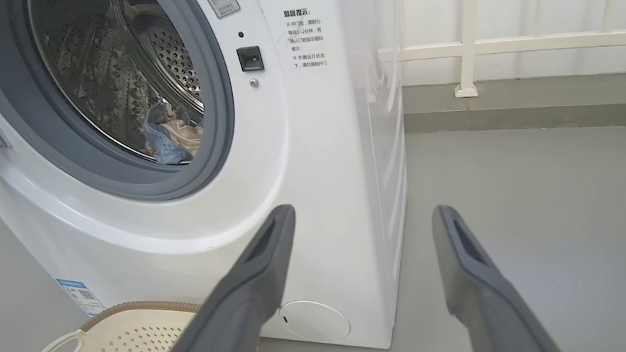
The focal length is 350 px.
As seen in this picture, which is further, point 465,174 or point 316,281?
point 465,174

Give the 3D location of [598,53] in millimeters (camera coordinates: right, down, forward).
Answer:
(858, -369, 927)

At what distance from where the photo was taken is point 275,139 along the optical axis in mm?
348

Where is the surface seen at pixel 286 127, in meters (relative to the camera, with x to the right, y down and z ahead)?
(-0.025, -0.046, 0.328)

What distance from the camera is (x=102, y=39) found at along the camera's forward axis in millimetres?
612

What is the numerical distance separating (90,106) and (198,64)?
0.988 ft

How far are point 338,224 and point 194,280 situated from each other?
0.822 feet

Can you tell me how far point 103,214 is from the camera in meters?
0.501

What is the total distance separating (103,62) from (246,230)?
1.398ft

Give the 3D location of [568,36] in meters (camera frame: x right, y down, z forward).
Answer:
(0.698, -0.381, 0.849)

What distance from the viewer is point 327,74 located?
10.96 inches

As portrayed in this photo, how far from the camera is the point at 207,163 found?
15.54 inches

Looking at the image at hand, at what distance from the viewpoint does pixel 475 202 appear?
72.9 centimetres

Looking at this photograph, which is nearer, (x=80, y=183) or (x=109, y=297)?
(x=80, y=183)

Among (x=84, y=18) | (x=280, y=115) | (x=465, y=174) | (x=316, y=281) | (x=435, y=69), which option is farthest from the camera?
(x=435, y=69)

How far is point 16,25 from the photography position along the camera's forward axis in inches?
16.29

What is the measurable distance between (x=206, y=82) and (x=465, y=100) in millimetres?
858

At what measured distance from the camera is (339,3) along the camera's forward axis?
0.813ft

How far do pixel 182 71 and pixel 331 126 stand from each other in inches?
19.50

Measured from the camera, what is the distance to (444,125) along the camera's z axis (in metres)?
0.977

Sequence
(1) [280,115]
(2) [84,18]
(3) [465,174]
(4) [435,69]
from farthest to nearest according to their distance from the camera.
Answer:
(4) [435,69], (3) [465,174], (2) [84,18], (1) [280,115]

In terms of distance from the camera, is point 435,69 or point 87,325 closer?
point 87,325

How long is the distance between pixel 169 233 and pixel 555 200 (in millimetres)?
725
